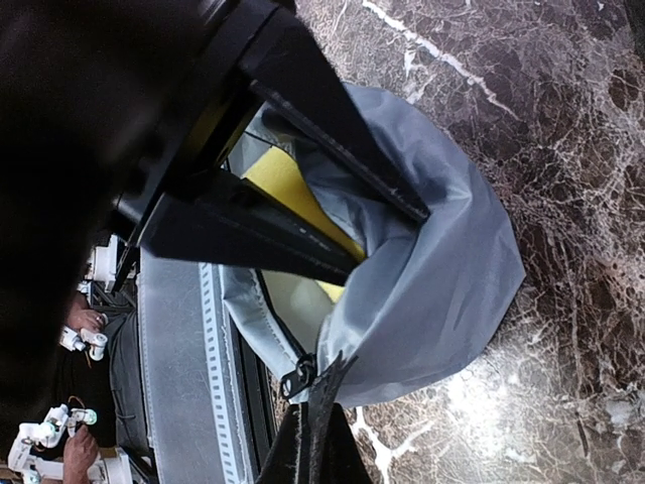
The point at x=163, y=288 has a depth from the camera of 0.530 meters.
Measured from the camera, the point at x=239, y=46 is 0.077 meters away.
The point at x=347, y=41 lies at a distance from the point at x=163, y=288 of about 0.461 meters.
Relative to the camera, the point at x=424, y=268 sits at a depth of 0.090 meters.
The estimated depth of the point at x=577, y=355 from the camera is 0.106 meters.
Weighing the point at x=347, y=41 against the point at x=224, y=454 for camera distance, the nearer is the point at x=347, y=41.
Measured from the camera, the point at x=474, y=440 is 0.135 meters away.
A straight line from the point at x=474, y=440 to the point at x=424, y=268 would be 0.110 meters long.
